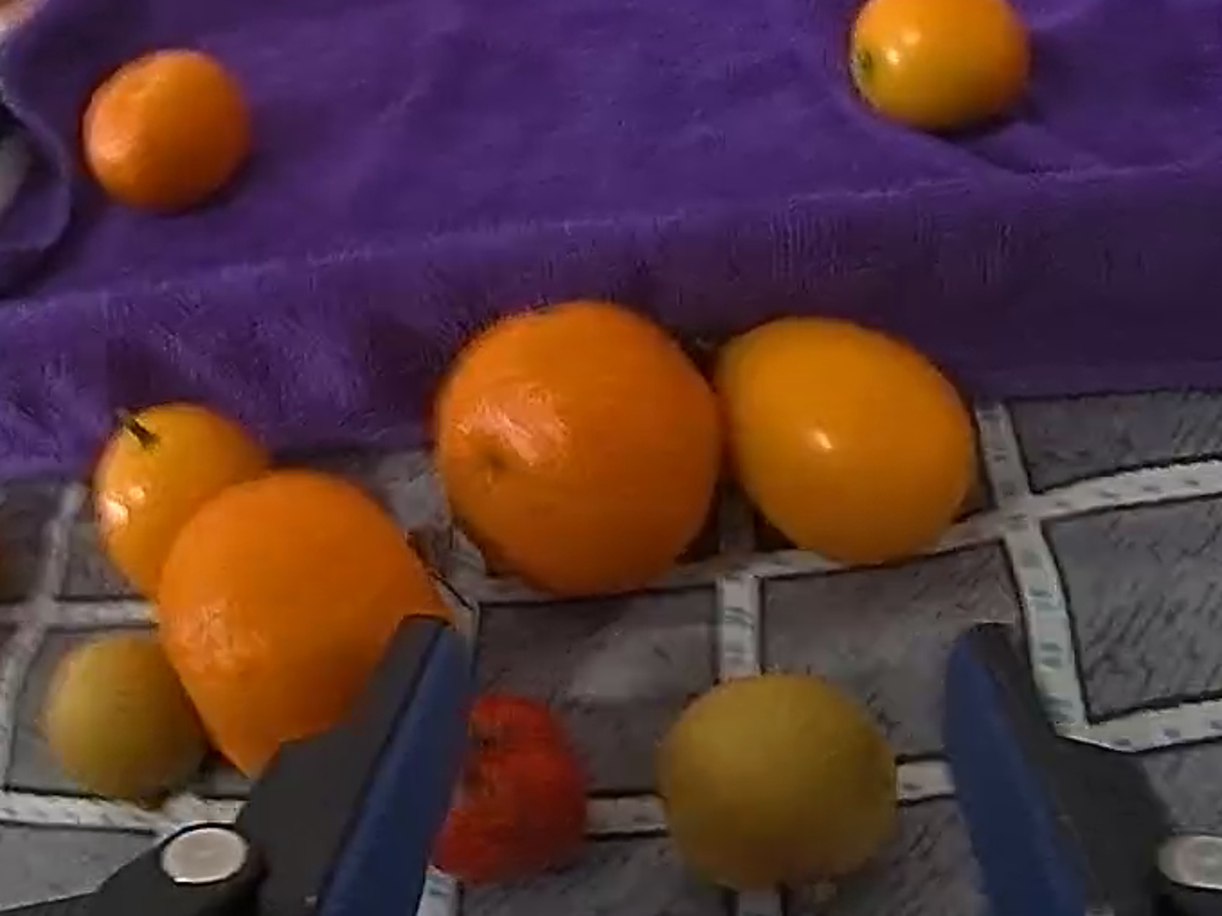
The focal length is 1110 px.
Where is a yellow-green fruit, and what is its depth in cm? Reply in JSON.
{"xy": [774, 778], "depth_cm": 11.8}
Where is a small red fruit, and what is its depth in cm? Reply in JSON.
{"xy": [512, 787], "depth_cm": 12.3}
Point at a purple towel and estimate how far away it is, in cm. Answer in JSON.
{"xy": [682, 144], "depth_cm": 22.6}
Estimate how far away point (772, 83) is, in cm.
23.6
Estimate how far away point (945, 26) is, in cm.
20.1
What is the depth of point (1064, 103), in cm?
21.7
